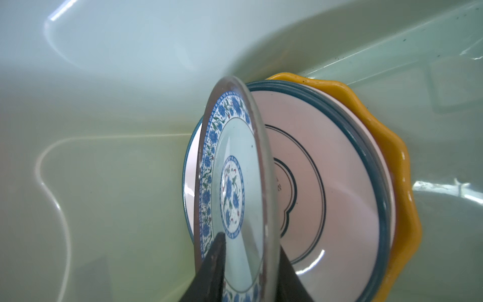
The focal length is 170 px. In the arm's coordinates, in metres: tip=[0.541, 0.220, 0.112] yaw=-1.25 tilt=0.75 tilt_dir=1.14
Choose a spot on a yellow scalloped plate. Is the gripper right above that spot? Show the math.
Yellow scalloped plate: pixel (408, 234)
Spot straight below the gripper: (277, 211)
Offset right in the image ≈ 0.081 m
Offset up in the image ≈ -0.002 m
Image right, in the arm's axes = (cos(yaw), sin(yaw)) = (cos(-1.25), sin(-1.25)) = (0.315, -0.949)
Image up, in the arm's axes = (-sin(yaw), cos(yaw)) = (0.949, 0.315)
Move = offset right × image right + offset up × image up = 0.081 × (0.315, -0.949) + (-0.002) × (0.949, 0.315) = (0.024, -0.077) m
Target = tip + move = (0.541, 0.220) + (0.024, -0.077) = (0.565, 0.143) m
Length of the move = √(0.024² + (-0.077)²) = 0.081 m
Lined up (within 0.02 m)? 0.081 ≥ 0.02, so no
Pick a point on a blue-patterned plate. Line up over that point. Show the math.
Blue-patterned plate: pixel (235, 195)
Spot straight below the gripper: (277, 211)
Offset right in the image ≈ -0.018 m
Offset up in the image ≈ 0.018 m
Image right, in the arm's axes = (cos(yaw), sin(yaw)) = (cos(-1.25), sin(-1.25)) = (0.315, -0.949)
Image up, in the arm's axes = (-sin(yaw), cos(yaw)) = (0.949, 0.315)
Move = offset right × image right + offset up × image up = -0.018 × (0.315, -0.949) + 0.018 × (0.949, 0.315) = (0.011, 0.023) m
Target = tip + move = (0.541, 0.220) + (0.011, 0.023) = (0.552, 0.243) m
Length of the move = √(0.011² + 0.023²) = 0.025 m
Lined up before moving (within 0.02 m)? 0.025 ≥ 0.02, so no
